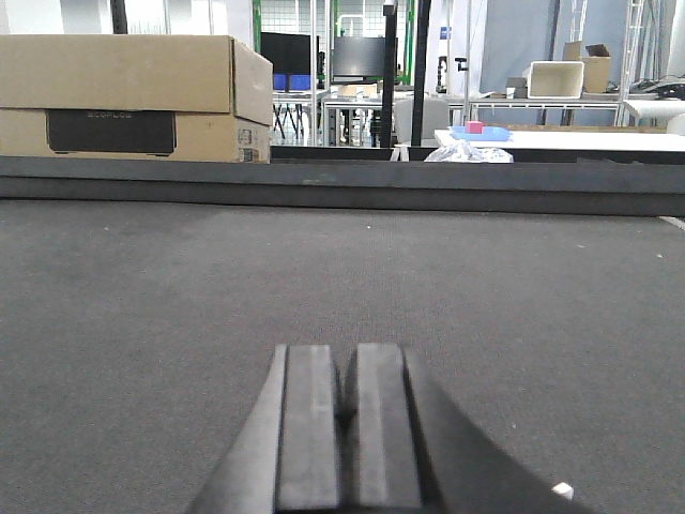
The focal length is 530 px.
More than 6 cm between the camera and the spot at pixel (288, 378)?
Yes
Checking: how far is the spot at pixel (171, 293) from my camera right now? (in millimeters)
583 mm
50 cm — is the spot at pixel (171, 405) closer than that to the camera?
Yes
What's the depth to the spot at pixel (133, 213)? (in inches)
35.0 in
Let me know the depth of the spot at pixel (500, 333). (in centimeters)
49.7 cm
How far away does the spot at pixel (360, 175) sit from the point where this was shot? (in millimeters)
900 mm
